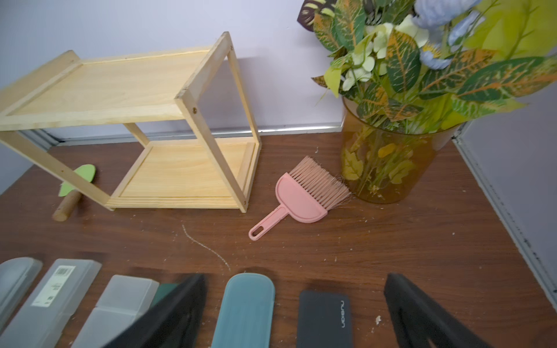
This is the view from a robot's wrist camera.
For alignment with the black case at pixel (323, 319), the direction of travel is right.
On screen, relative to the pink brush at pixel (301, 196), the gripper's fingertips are lower.
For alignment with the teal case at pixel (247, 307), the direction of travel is left.
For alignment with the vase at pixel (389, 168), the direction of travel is right.
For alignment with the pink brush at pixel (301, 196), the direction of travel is right.
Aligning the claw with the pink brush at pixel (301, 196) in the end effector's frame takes 0.030 metres right and 0.125 metres down.
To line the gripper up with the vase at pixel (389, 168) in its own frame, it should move 0.154 metres right and 0.036 metres down.
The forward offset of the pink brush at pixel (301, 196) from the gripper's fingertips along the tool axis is 0.273 metres.
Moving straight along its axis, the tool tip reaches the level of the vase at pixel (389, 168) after 0.206 metres.
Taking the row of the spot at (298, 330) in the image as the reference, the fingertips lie above it.
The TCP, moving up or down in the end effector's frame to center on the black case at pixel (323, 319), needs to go 0.185 metres down.
